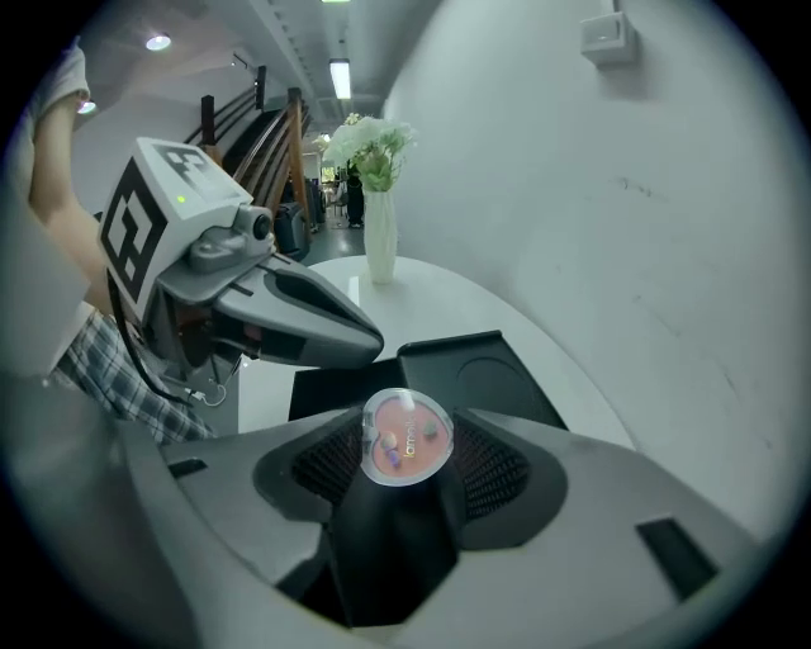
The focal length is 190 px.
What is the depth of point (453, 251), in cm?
79.6
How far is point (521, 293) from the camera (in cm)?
44.7
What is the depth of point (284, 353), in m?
0.095
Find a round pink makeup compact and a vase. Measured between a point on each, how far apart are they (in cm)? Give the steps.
Round pink makeup compact: at (407, 429), depth ≈ 9.7 cm
Vase: at (378, 214), depth ≈ 36.3 cm
Difference across the image ≈ 28.1 cm
Depth difference = 36.3 − 9.7 = 26.6 cm
Straight-line distance = √(difference across the image² + depth difference²) = √(28.1² + 26.6²) = 38.7 cm
